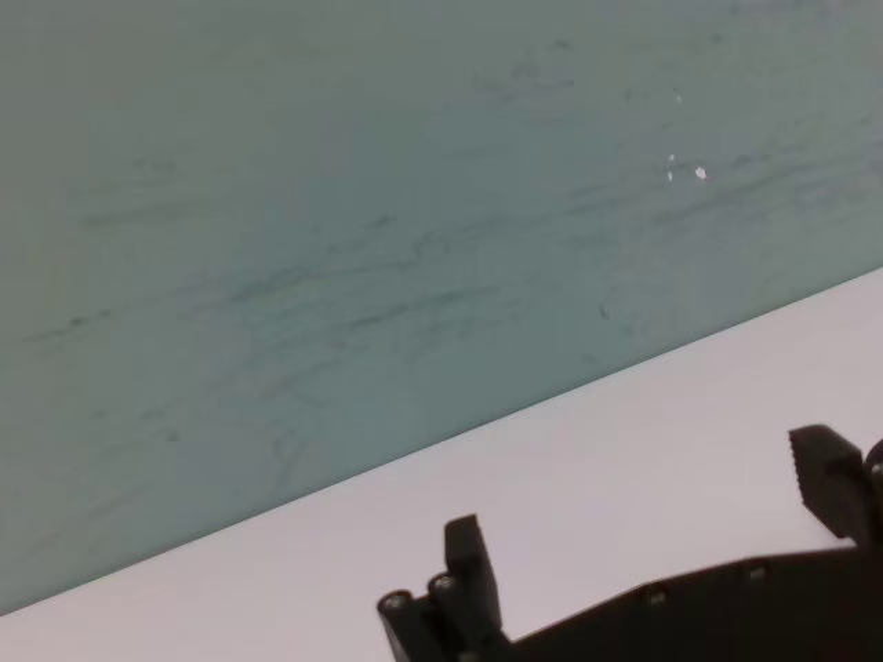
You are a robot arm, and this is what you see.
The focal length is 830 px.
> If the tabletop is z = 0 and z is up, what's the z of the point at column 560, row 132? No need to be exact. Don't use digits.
one hundred eighty-seven millimetres
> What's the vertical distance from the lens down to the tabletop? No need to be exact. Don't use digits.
two hundred sixteen millimetres
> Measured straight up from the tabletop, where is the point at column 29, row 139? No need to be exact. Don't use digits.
two hundred seventy-one millimetres
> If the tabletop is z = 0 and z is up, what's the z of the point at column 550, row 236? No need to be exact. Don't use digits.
one hundred eighteen millimetres
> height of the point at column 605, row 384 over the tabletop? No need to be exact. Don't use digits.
zero millimetres
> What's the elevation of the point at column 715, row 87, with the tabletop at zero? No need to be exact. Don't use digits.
one hundred eighty-five millimetres
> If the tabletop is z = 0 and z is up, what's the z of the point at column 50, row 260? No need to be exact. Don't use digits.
two hundred two millimetres
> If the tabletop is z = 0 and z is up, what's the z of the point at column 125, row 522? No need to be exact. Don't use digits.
twenty-eight millimetres
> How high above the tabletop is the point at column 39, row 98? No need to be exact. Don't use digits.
two hundred ninety-one millimetres
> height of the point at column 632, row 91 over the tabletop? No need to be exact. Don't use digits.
two hundred millimetres
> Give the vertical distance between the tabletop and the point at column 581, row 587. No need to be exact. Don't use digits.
zero millimetres
